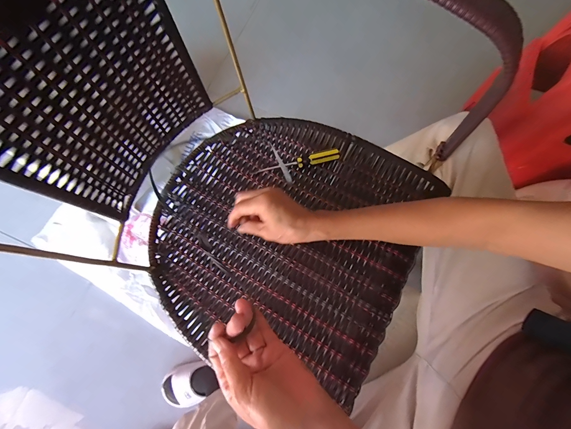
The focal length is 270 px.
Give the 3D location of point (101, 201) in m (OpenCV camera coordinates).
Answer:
(-0.217, -0.015, 0.314)

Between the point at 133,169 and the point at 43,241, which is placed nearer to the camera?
the point at 133,169

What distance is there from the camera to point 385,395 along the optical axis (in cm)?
40.6

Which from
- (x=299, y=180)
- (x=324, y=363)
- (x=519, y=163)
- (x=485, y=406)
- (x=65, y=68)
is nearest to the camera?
(x=65, y=68)

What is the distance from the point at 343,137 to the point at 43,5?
38.2cm

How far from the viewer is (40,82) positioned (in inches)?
8.86

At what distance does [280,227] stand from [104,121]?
22.9 cm

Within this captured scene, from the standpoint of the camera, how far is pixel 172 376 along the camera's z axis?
714 millimetres

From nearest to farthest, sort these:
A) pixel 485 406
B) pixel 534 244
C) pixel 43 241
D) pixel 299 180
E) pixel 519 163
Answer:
pixel 534 244
pixel 485 406
pixel 299 180
pixel 519 163
pixel 43 241

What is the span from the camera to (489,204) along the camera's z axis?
0.294m

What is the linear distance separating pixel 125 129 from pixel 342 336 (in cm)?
38.2

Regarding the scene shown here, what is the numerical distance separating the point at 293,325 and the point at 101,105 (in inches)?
13.77

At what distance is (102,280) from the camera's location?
2.629ft

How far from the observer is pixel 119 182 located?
1.094 ft

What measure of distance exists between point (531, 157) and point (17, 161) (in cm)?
93.9

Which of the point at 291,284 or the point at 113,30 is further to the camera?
the point at 291,284

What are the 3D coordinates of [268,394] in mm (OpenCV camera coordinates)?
(-14, 147, 219)

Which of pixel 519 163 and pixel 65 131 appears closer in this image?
pixel 65 131

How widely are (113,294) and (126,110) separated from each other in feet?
2.225

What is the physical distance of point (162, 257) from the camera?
15.83 inches

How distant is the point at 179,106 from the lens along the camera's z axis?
35.9 centimetres

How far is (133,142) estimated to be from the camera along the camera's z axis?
0.325 m

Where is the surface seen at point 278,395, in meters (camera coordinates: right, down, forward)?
(-0.006, 0.149, 0.220)
